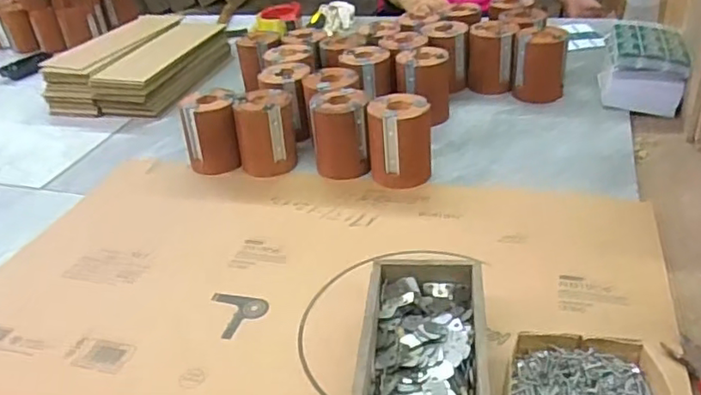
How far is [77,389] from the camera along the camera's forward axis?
1.741ft

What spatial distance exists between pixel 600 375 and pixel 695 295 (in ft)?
0.61

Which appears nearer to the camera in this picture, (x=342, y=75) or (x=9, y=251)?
(x=9, y=251)

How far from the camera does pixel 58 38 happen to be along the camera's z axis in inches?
53.14

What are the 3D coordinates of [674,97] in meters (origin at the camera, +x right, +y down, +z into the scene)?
(0.463, -0.143, 0.852)

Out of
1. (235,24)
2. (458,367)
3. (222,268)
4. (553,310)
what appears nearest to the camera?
(458,367)

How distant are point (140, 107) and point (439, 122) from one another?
1.649ft

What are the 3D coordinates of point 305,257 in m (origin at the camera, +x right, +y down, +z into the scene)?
(-0.050, 0.067, 0.667)

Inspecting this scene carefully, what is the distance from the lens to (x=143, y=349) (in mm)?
570

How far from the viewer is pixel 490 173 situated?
785 millimetres

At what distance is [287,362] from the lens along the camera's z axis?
1.779 ft

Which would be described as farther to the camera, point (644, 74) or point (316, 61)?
point (316, 61)

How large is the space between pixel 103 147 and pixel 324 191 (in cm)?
40.2

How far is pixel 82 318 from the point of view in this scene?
61.2 cm

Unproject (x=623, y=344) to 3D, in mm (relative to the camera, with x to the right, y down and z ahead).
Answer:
(211, 114, 463)

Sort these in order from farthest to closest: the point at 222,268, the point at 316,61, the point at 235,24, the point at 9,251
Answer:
1. the point at 235,24
2. the point at 316,61
3. the point at 9,251
4. the point at 222,268

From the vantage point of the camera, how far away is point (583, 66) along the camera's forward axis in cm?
101.4

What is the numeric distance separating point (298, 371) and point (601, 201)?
0.41 metres

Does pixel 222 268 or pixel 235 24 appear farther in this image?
pixel 235 24

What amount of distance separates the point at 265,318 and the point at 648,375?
33.9cm

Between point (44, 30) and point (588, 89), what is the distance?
3.775 feet

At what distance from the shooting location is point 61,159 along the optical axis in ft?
3.05

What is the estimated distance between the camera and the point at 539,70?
35.64 inches
